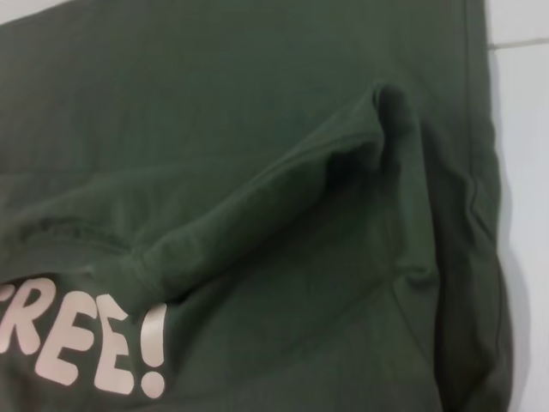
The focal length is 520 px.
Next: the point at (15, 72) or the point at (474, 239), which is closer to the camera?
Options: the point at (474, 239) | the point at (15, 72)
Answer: the point at (474, 239)
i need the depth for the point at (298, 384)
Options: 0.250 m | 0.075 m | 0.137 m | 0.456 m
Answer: 0.250 m
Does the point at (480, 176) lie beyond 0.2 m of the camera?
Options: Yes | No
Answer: Yes
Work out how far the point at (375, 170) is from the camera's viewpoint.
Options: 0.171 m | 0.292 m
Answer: 0.292 m
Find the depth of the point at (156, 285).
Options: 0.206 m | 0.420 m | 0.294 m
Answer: 0.294 m
